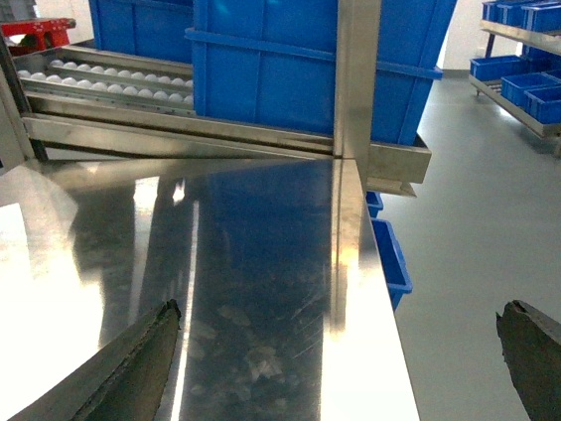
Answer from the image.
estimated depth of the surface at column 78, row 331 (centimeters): 37.8
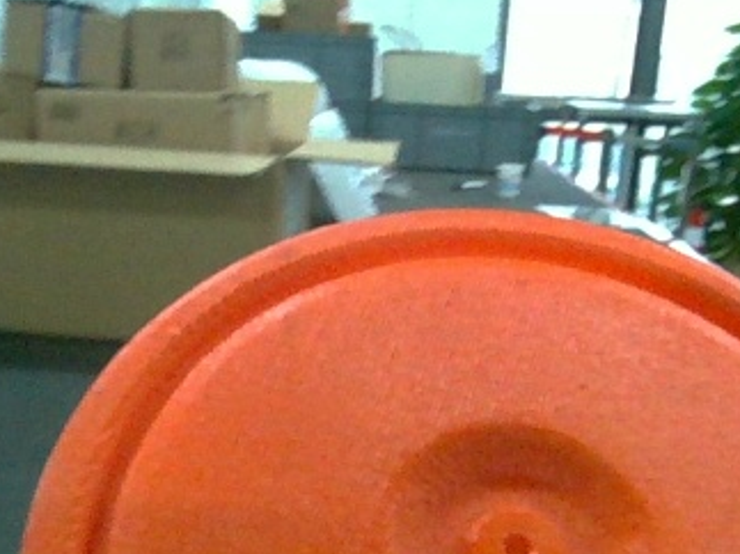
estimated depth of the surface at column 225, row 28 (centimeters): 114.9
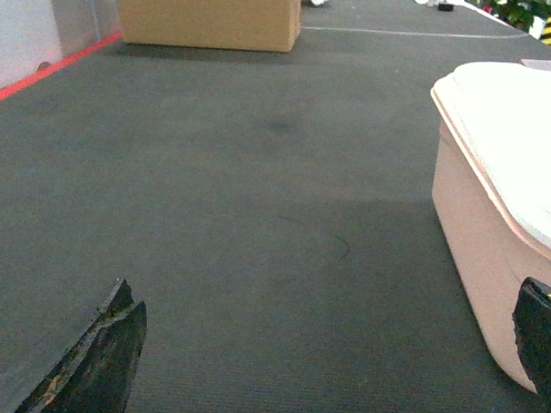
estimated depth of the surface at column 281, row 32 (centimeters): 114.5
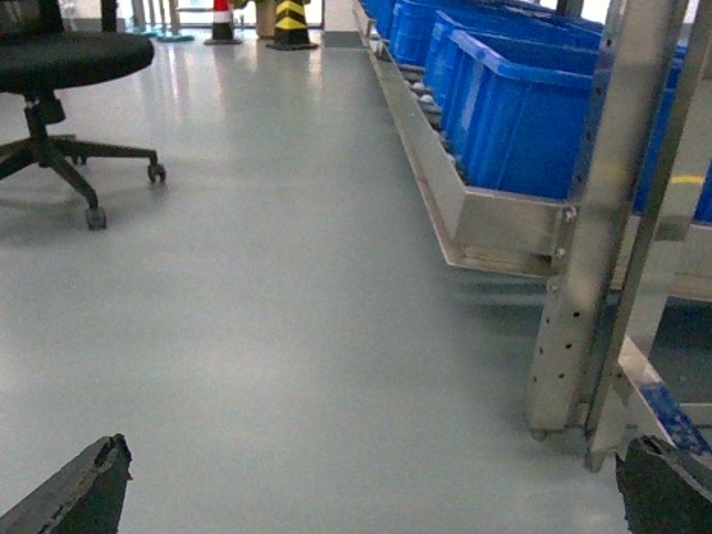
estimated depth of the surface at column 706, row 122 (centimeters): 65.2
